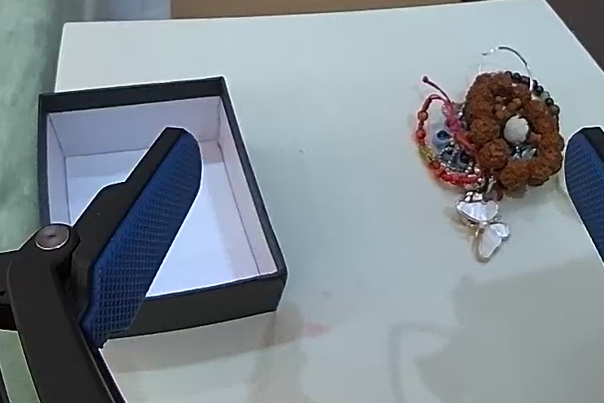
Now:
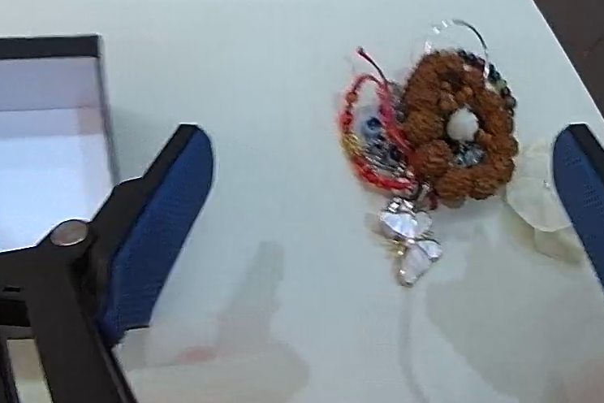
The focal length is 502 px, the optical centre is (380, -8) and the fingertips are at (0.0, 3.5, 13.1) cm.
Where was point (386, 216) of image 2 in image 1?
[461, 205]
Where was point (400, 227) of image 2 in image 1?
[474, 213]
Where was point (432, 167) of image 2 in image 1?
[494, 161]
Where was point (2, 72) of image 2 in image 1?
[135, 115]
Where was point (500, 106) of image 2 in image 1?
[545, 111]
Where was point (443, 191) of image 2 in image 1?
[506, 180]
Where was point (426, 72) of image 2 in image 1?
[481, 88]
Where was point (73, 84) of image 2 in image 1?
[199, 120]
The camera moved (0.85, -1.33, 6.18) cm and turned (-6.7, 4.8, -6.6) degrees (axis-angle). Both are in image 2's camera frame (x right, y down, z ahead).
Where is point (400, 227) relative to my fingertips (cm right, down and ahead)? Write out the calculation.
Same point in image 1: (474, 213)
Lens distortion: large, but it mostly cancels out here
Without the rotation = (474, 213) rotated by (6.7, -4.8, 6.6) degrees = (407, 151)
Shift in y = 151 - 227 = -76 px
Pixels from centre = 151 - (-8) = 159 px
Depth = (focal length * move down - pixels from centre * move ahead) / shift = (502 * (-1.33) - 159 * 6.18) / (-76) = (-667.66 - 982.62) / (-76) = -1650.28 / (-76) = 21.7 cm
Right of the camera ≈ 1.0 cm
Down from the camera ≈ 11.0 cm
From the fingertips = (right, down, depth) - fingertips = (1.0, 11.0, 21.7) - (0.0, 3.5, 13.1) = (1.0, 7.5, 8.6) cm
Would the fingertips close on that exact spot? no
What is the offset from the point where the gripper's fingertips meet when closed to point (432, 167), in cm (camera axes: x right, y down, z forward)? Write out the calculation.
Same point in image 1: (494, 161)
Lens distortion: small
Without the rotation = (494, 161) rotated by (6.7, -4.8, 6.6) degrees = (432, 105)
Shift in y = 105 - 167 = -62 px
Pixels from centre = 105 - (-8) = 113 px
Depth = (focal length * move down - pixels from centre * move ahead) / shift = (502 * (-1.33) - 113 * 6.18) / (-62) = (-667.66 - 698.34) / (-62) = -1366 / (-62) = 22.0 cm
Right of the camera ≈ 2.4 cm
Down from the camera ≈ 8.1 cm
From the fingertips = (right, down, depth) - fingertips = (2.4, 8.1, 22.0) - (0.0, 3.5, 13.1) = (2.4, 4.6, 8.9) cm
Would the fingertips close on that exact spot? no
